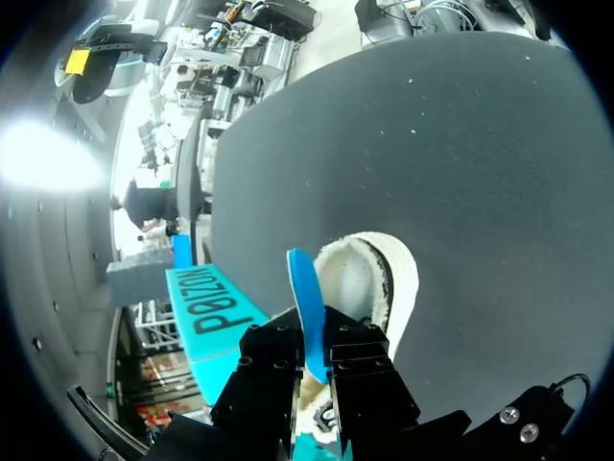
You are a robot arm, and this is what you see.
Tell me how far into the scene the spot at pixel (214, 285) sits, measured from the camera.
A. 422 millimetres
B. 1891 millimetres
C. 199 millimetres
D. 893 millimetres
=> A.
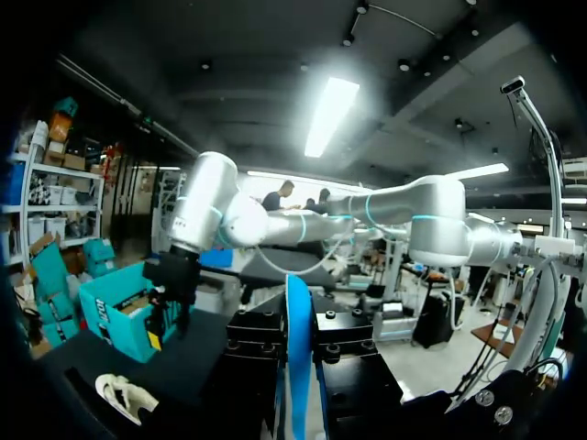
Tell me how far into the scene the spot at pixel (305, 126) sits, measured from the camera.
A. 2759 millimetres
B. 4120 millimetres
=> B.
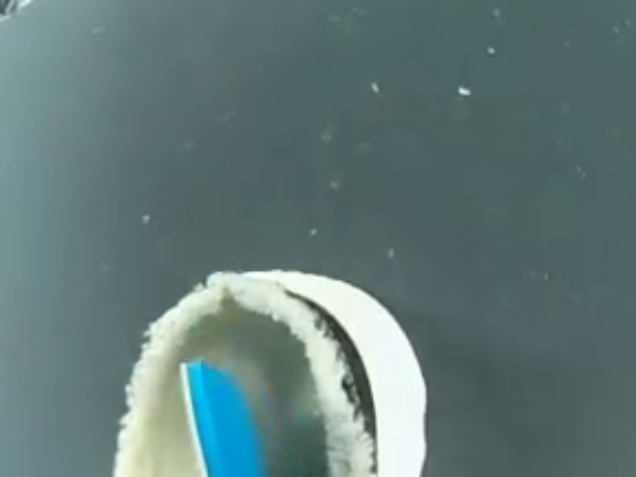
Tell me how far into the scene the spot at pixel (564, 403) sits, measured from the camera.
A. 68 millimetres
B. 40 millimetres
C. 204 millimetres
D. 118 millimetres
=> D.
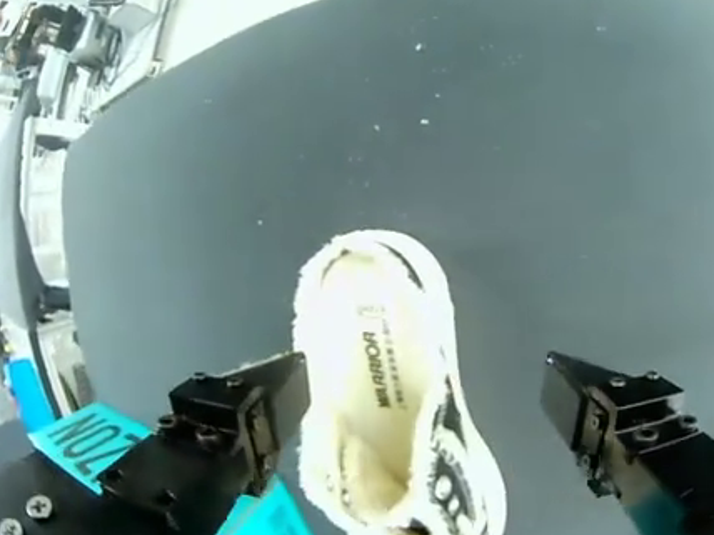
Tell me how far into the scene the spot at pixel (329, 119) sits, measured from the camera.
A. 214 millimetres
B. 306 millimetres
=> A.
